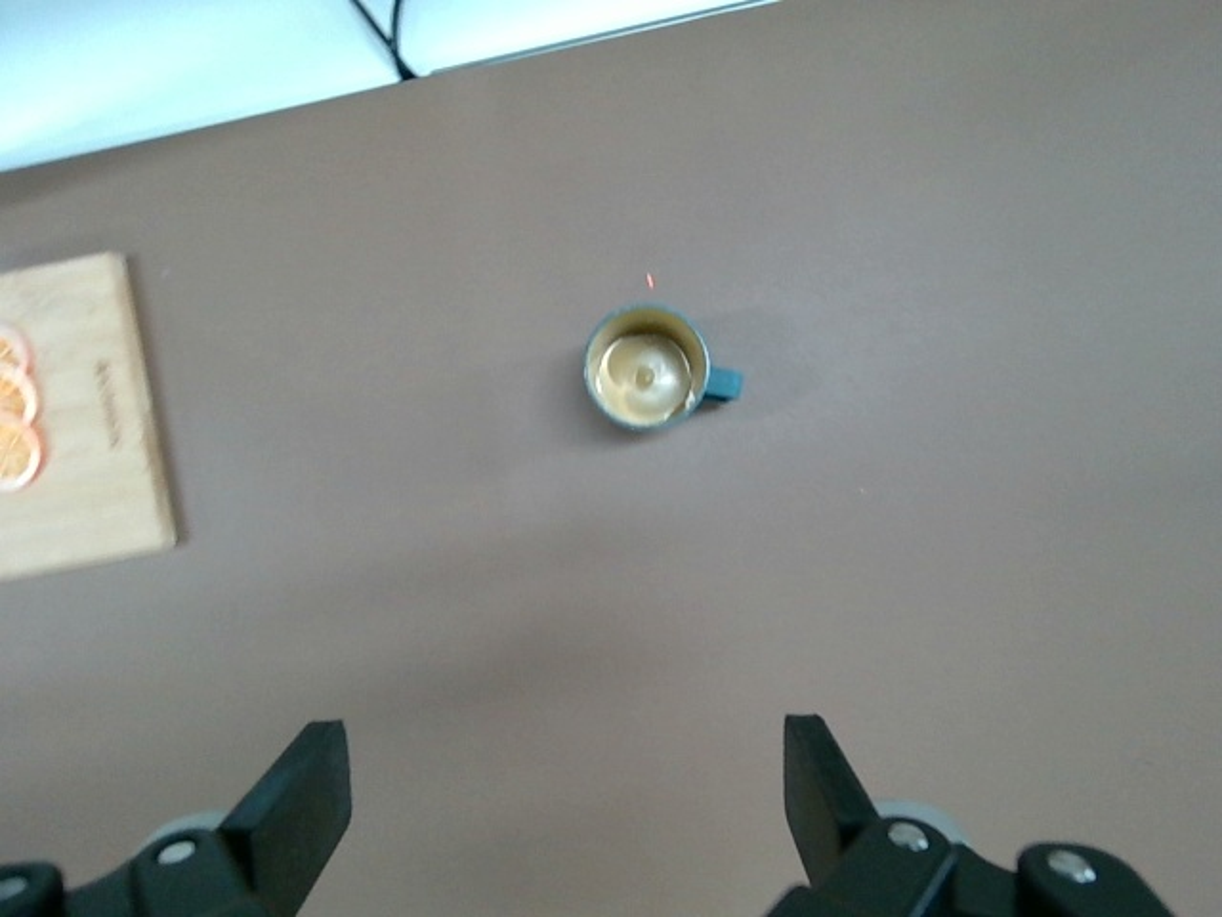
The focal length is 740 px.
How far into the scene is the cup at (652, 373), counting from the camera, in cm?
57.2
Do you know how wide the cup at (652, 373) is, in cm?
9.2
